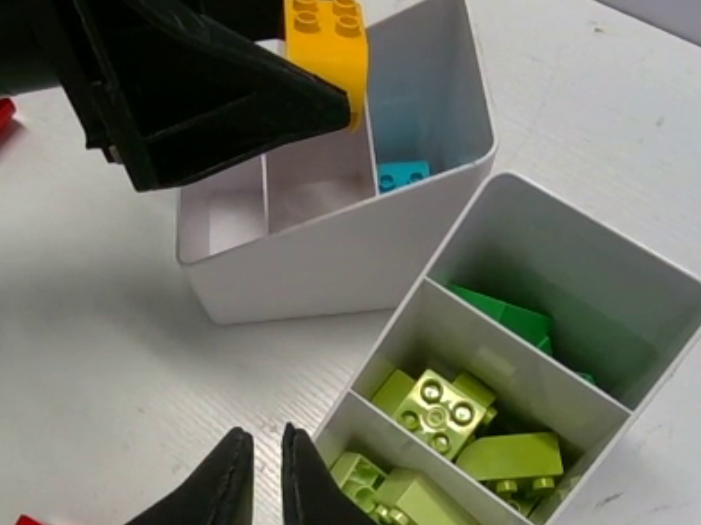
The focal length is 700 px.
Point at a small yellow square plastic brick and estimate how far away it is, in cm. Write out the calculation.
Pixel: (326, 40)
Endpoints: (290, 60), (367, 60)
Apparent span = 367 − 290 = 77 px
Actual span ≈ 3.0 cm
Distance = focal length × actual span / apparent span = 700 × 3.0 / 77 = 27.3 cm
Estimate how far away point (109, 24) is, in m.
0.22
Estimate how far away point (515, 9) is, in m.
0.47
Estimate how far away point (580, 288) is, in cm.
29.2
